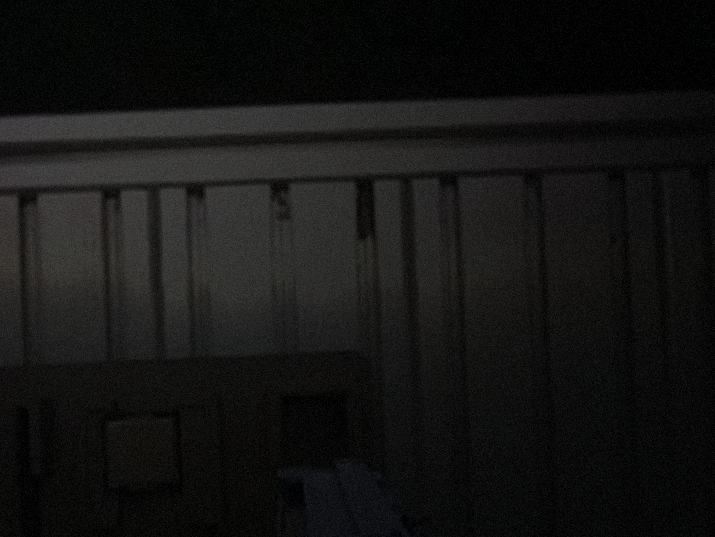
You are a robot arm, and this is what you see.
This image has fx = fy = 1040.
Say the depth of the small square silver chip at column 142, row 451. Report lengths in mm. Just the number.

462

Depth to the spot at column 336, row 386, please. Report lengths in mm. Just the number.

470

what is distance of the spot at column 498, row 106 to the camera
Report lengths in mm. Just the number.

508

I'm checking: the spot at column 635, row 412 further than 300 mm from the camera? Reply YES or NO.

YES.

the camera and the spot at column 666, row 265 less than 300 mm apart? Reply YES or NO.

NO.

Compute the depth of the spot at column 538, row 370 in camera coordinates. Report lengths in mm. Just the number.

498

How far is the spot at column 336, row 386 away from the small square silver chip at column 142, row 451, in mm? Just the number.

93

